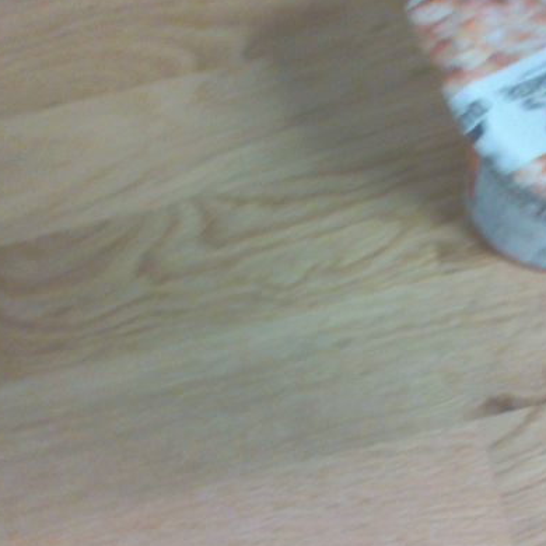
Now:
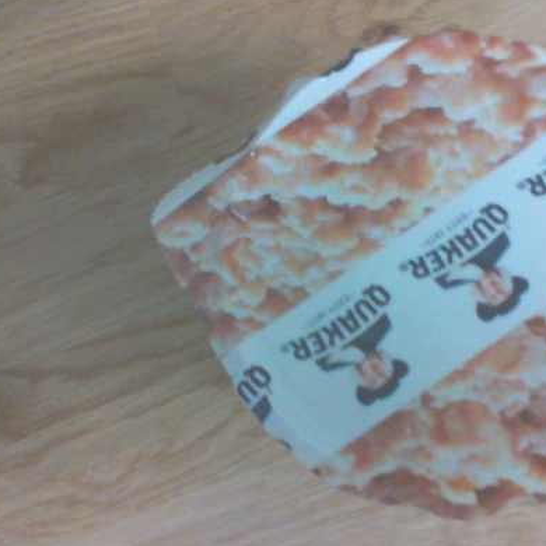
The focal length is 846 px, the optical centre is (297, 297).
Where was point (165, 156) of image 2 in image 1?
[357, 47]
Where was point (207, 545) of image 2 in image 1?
[362, 337]
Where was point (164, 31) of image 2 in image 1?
out of view
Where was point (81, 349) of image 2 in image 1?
[275, 185]
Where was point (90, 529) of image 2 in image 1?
[269, 318]
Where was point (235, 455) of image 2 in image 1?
[391, 274]
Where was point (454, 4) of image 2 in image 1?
out of view
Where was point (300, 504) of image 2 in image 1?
[440, 314]
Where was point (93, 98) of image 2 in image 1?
out of view
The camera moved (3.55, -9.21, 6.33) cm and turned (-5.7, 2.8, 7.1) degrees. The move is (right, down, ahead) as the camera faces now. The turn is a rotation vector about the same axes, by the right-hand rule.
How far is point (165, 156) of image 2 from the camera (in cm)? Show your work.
In image 1: (357, 47)
Lens distortion: small
With the camera's turn undone = (357, 47) rotated by (5.7, -2.8, -7.1) degrees = (279, -50)
Disparity in y = -50 − 156 = -206 px
Pixels from centre = -50 − 297 = -347 px
Depth = (focal length × move down − pixels from centre × move ahead) / disparity = (846 × (-9.21) − (-347) × 6.33) / (-206) = (-7791.66 − (-2196.51)) / (-206) = -5595.15 / (-206) = 27.2 cm
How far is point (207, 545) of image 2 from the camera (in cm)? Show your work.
In image 1: (362, 337)
Lens distortion: small
With the camera's turn undone = (362, 337) rotated by (5.7, -2.8, -7.1) degrees = (320, 247)
Disparity in y = 247 − 545 = -298 px
Pixels from centre = 247 − 297 = -50 px
Depth = (focal length × move down − pixels from centre × move ahead) / disparity = (846 × (-9.21) − (-50) × 6.33) / (-298) = (-7791.66 − (-316.5)) / (-298) = -7475.16 / (-298) = 25.1 cm
